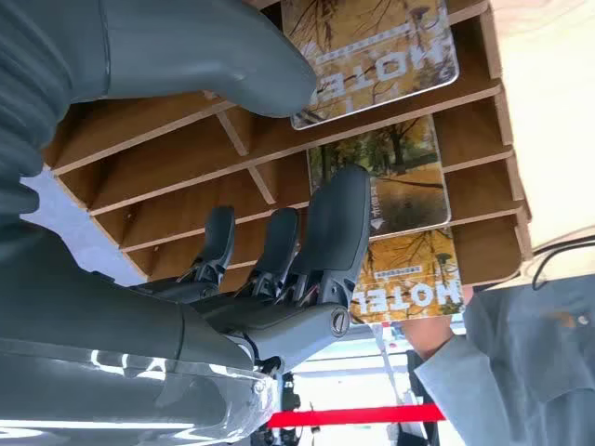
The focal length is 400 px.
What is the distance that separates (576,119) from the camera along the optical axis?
0.249 meters

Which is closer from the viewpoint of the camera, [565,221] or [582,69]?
[582,69]

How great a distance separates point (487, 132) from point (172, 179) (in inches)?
5.28

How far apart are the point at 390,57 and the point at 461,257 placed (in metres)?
0.116

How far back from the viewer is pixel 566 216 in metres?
0.352

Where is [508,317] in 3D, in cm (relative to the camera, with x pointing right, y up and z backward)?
(31.9, -14.3, -59.4)

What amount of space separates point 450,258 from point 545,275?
35.4cm

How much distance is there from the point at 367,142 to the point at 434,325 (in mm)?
486

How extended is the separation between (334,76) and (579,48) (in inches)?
6.54

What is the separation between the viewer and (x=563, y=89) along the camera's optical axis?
0.753ft

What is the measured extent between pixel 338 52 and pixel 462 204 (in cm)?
8.7

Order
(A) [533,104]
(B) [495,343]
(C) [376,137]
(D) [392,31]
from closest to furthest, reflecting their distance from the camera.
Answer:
(D) [392,31] < (C) [376,137] < (A) [533,104] < (B) [495,343]

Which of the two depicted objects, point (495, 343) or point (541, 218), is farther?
point (495, 343)

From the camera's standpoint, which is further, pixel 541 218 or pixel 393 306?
pixel 541 218

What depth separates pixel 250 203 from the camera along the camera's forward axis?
19.6cm

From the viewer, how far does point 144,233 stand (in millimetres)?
223

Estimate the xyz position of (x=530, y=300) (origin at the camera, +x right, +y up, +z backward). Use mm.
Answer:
(359, -120, -602)

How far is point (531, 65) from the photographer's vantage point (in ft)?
0.709

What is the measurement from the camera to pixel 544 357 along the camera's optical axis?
21.73 inches

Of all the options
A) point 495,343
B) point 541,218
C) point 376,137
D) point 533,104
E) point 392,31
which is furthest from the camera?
point 495,343

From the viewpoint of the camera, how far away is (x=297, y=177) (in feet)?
0.617

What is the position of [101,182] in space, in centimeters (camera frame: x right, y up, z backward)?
(-10.1, 2.1, -20.9)

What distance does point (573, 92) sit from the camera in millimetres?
231
